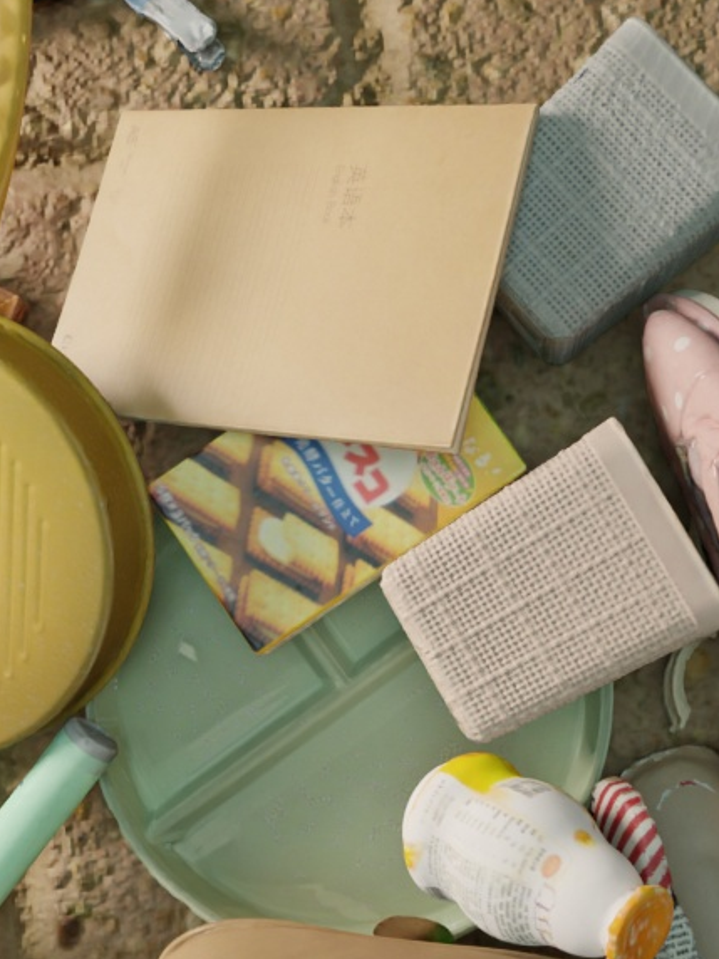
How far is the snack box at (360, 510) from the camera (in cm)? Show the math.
Endpoints: (209, 589), (482, 402)
Real size ≈ 14.1 cm
Size in the image = √((482 - 209)² + (589 - 402)²) = 331 px
Focal length ≈ 1540 px
Distance = focal length · real size / size in the image = 1540 · 14.1 / 331 = 65.6 cm
